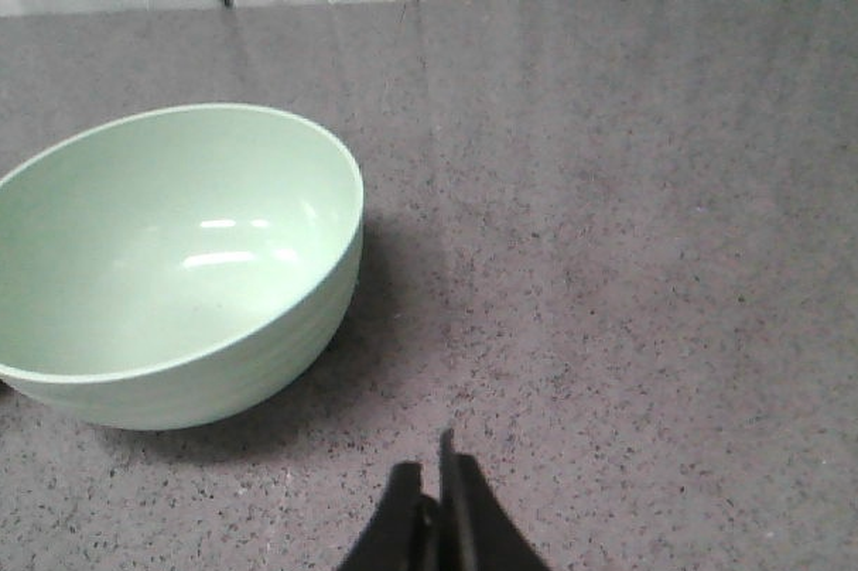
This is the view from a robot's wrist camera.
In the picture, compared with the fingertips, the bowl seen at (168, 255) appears higher.
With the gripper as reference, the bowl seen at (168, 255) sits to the left.
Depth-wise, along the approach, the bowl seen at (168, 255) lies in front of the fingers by 303 mm.
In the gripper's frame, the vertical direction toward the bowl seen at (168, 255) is down.
